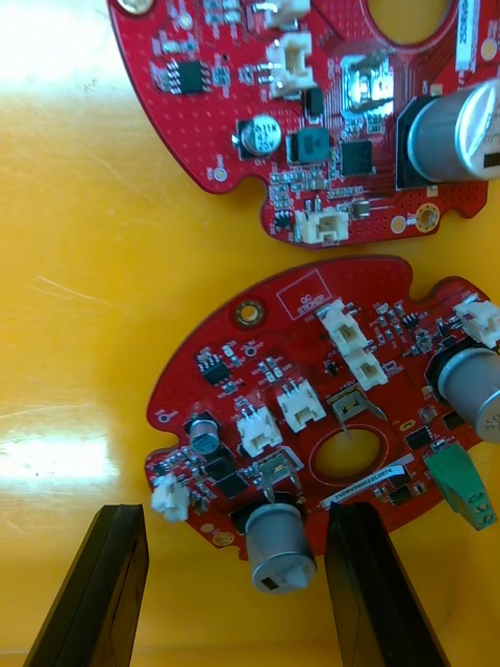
1. how far is point (478, 393) from point (295, 613) in real life
Tell me briefly.
Approximately 9.5 cm.
2. Is the separation between point (376, 20) and the camera under 5.1 cm? (yes/no)
no
3. Along the viewing direction, how far away is point (478, 393)? Tell me briefly.
8.7 cm, roughly.
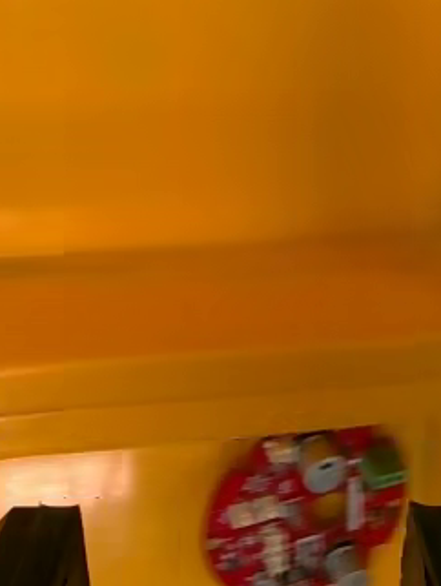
4. how far is point (379, 363) from point (412, 370) in real life
Tell me briefly.
Approximately 1.1 cm.
5. Is the separation between point (241, 197) and the camera under 20 cm? (yes/no)
no
6. Along the viewing direction, how far away is point (434, 333)? Tell me briefly.
21.5 cm, roughly.
